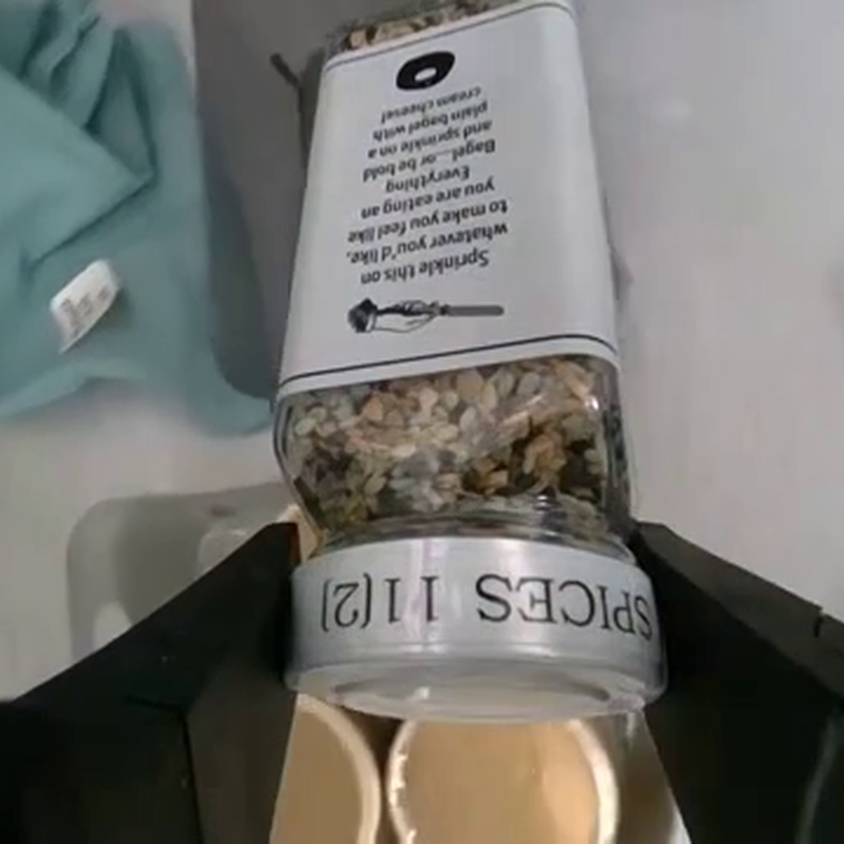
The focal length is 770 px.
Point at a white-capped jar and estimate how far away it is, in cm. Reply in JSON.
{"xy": [472, 596], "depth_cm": 7.4}
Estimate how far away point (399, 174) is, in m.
0.106
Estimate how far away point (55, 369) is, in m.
0.344
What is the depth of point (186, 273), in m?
0.355
